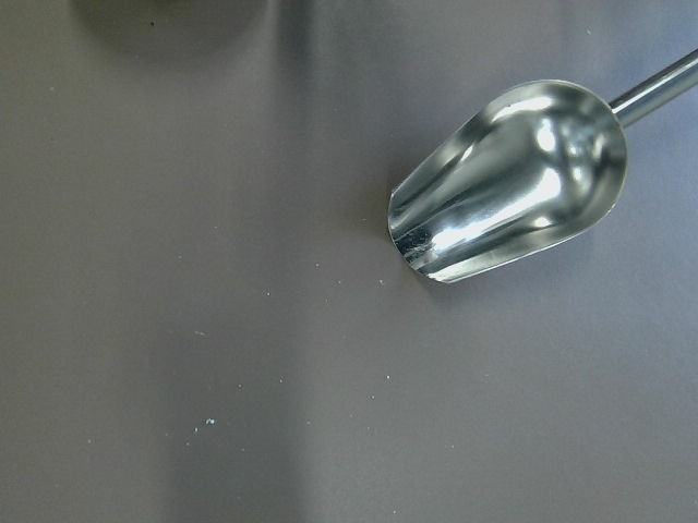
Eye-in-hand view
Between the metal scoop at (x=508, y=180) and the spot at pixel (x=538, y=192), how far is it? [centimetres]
2.0
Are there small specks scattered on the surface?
Yes, there are small specks scattered on the surface.
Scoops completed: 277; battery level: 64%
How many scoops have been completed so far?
So far, 277 scoops have been completed.
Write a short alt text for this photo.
A shiny metal scoop lies on a plain grey surface dotted with tiny specks.
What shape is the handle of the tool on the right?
Straight and rod-like
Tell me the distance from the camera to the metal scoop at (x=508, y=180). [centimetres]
31.3
